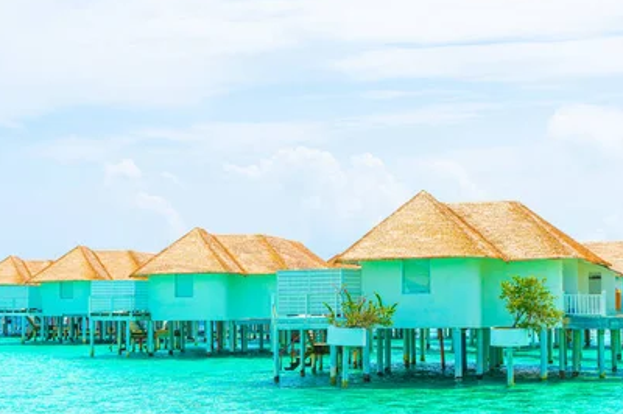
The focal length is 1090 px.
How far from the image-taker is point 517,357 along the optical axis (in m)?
47.4

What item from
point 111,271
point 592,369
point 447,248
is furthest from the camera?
point 111,271

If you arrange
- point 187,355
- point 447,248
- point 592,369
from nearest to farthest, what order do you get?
point 447,248, point 592,369, point 187,355

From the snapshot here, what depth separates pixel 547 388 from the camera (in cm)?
2911

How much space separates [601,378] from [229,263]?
1535 cm

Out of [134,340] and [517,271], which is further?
[134,340]

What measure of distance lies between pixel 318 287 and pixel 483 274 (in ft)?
14.6

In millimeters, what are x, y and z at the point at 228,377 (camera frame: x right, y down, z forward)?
(-2549, 5220, 33098)

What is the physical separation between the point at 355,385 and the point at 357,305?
8.96 ft

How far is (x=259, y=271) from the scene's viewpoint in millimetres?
42683

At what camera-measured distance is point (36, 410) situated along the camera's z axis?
25112mm

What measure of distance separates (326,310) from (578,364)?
9.05 m

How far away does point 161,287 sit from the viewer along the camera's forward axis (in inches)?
1638

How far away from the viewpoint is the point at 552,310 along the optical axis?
28323mm

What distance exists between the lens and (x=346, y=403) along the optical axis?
25.2 m

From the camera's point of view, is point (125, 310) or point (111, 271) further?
point (111, 271)

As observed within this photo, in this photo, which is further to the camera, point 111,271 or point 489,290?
point 111,271

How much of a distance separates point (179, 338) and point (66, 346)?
1080cm

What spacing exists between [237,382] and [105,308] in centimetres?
1252

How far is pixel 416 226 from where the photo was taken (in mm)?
29665

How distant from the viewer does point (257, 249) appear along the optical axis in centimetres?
4518

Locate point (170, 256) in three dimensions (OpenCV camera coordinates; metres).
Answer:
(-5.43, 1.89, 41.59)

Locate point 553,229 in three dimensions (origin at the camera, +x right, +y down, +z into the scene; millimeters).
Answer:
(7205, 676, 32718)
